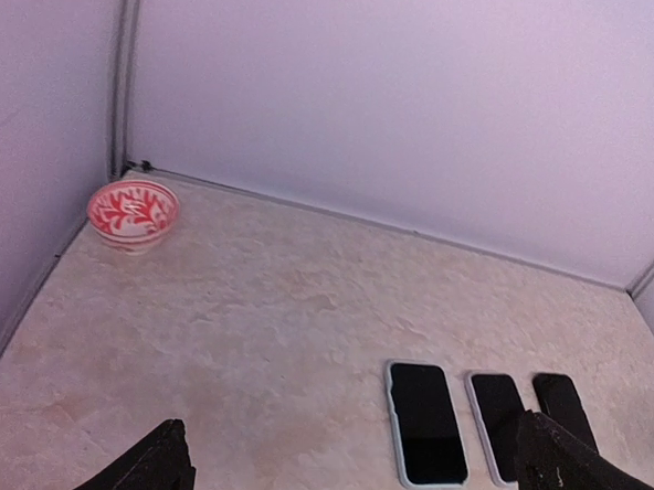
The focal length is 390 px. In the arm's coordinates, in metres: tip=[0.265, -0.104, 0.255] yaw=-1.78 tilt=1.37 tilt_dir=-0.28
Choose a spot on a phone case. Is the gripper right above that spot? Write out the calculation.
Phone case: pixel (404, 480)
Going straight down, the gripper lands: below the picture
Error right in the picture: about 0.135 m
Error up in the picture: about 0.076 m
Picture right, in the arm's axes = (cos(yaw), sin(yaw)) = (cos(-1.78), sin(-1.78)) = (-0.208, -0.978)
Picture up, in the arm's axes = (-sin(yaw), cos(yaw)) = (0.978, -0.208)
Move = error right * picture right + error up * picture up = 0.135 * (-0.208, -0.978) + 0.076 * (0.978, -0.208) = (0.046, -0.148) m
New position = tip + move = (0.265, -0.104) + (0.046, -0.148) = (0.311, -0.252) m
Distance to move = sqrt(0.046^2 + (-0.148)^2) = 0.155 m
Lined up (within 0.02 m)? 0.155 >= 0.02, so no
